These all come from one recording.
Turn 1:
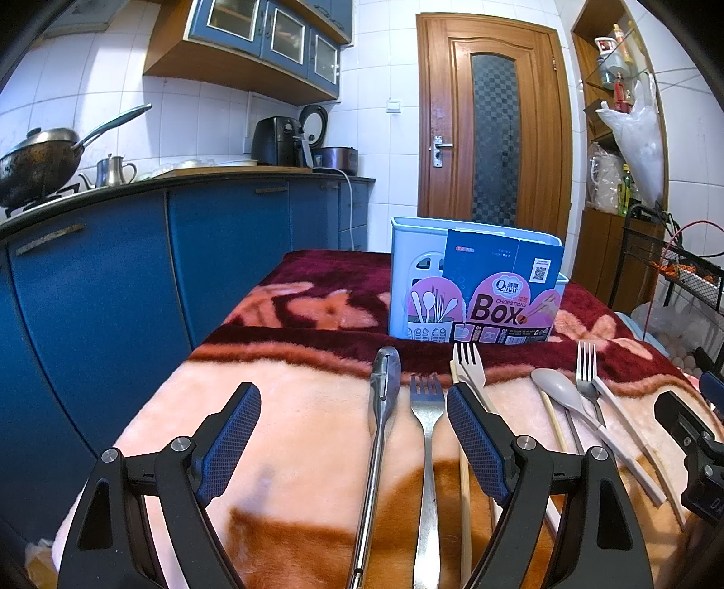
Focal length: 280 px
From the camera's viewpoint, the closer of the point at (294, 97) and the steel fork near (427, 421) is the steel fork near (427, 421).
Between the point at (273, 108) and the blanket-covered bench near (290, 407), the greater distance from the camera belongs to the point at (273, 108).
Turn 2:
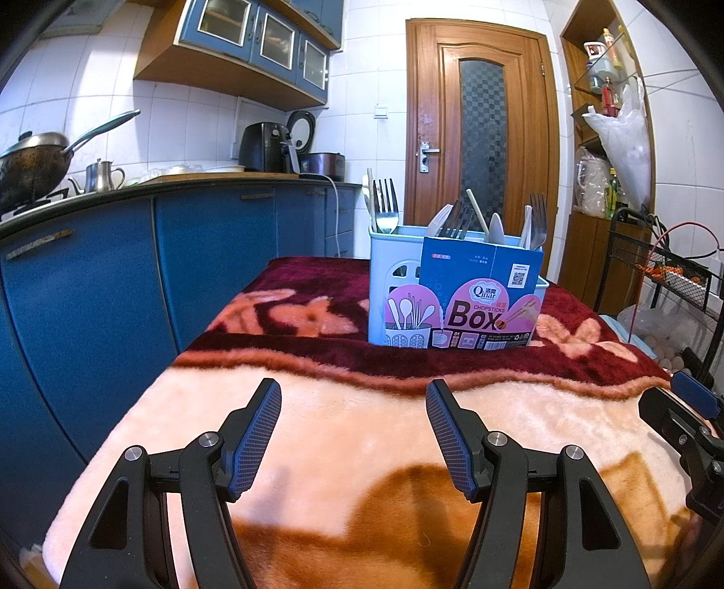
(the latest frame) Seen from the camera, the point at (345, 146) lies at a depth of 143.7 centimeters.
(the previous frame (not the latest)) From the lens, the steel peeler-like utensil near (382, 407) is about 17.0 centimeters away.
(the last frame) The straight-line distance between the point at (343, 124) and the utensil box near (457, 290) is 158.3 centimeters.
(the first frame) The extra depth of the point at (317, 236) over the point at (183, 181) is 62.0 centimeters.
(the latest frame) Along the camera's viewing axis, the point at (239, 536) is 9.4 centimeters out.
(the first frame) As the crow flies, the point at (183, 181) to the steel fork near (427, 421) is 63.8 centimeters.
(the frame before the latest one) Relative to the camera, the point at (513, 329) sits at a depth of 24.4 centimeters.
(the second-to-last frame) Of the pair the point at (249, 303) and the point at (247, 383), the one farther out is the point at (249, 303).
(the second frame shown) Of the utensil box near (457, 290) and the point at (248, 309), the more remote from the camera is the point at (248, 309).
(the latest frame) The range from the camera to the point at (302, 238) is 109.0 centimeters.
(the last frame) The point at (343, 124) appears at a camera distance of 138.4 centimeters.
